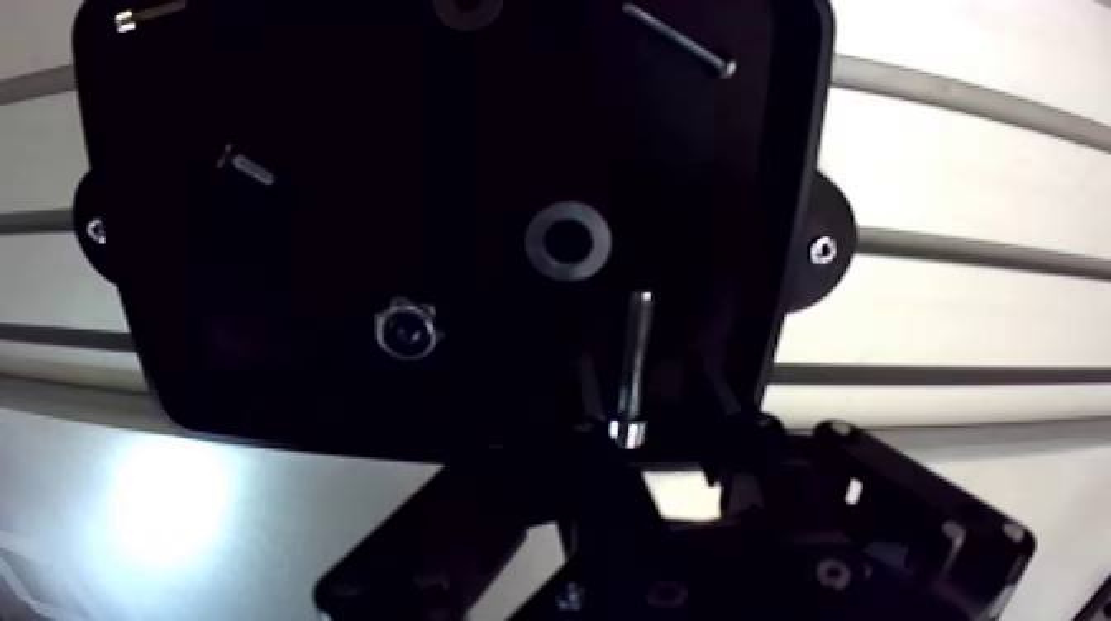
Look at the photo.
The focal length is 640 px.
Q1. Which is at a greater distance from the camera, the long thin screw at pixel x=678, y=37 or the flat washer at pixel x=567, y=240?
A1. the flat washer

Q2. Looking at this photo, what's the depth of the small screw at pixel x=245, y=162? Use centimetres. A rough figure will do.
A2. approximately 16 centimetres

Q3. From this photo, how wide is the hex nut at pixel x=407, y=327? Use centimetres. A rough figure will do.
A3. approximately 2 centimetres

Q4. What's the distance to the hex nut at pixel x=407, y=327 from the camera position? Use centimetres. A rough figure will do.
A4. approximately 18 centimetres

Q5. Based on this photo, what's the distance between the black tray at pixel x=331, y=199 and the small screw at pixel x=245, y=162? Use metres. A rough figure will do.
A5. approximately 0.03 metres

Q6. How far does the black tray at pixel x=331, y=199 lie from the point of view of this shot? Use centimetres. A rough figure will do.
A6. approximately 16 centimetres

